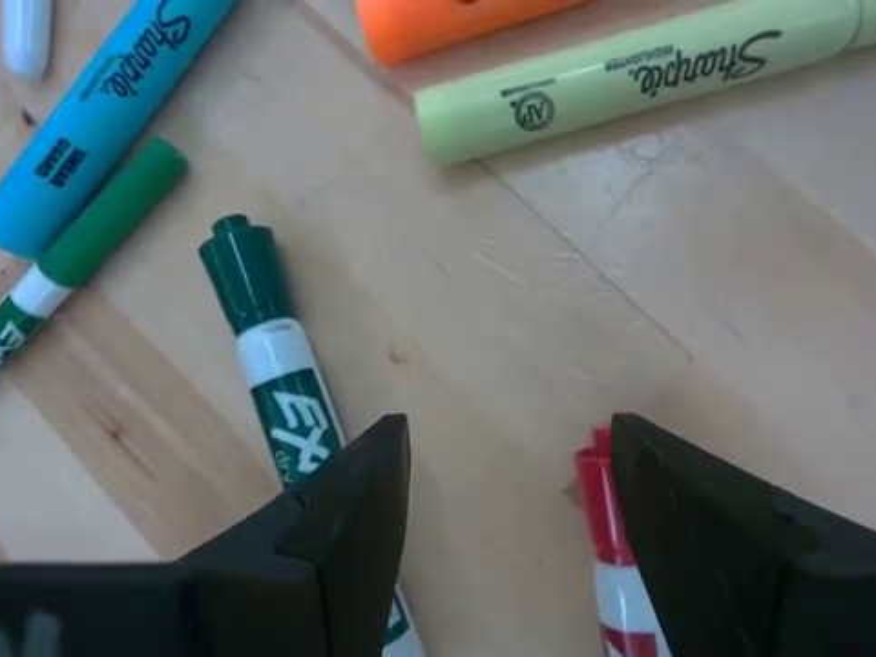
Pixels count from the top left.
**With pixel columns counted from the left edge, is the light green marker near <141, 185>'s column minus the centre column positive or negative?**
negative

**If this photo were rotated 180 degrees, would the red-capped marker near <630, 628> end up left of centre?**
yes

**After img = np.flipud(img), which side of the light green marker near <141, 185> is the orange marker near <411, 28> on, left or right?**
right

**To move the view from the red-capped marker near <630, 628> over to the orange marker near <411, 28>, should the camera pan right or left?**
left

**With scissors working down from the picture's top, which of the red-capped marker near <630, 628> or the orange marker near <411, 28> do they reach first?**
the orange marker

